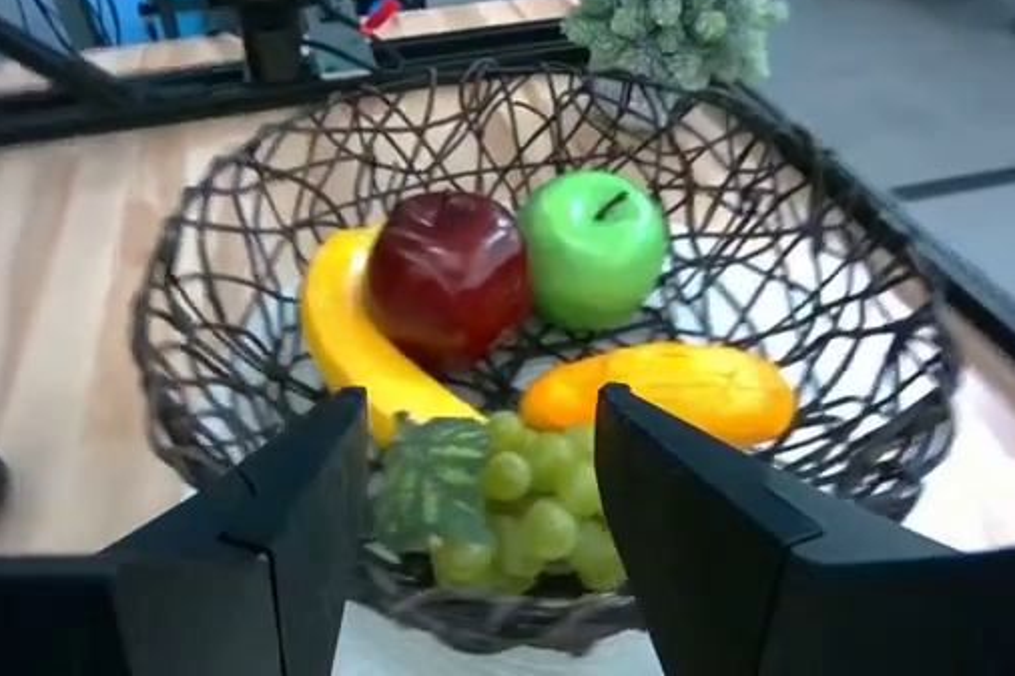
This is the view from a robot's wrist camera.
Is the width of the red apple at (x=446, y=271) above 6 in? no
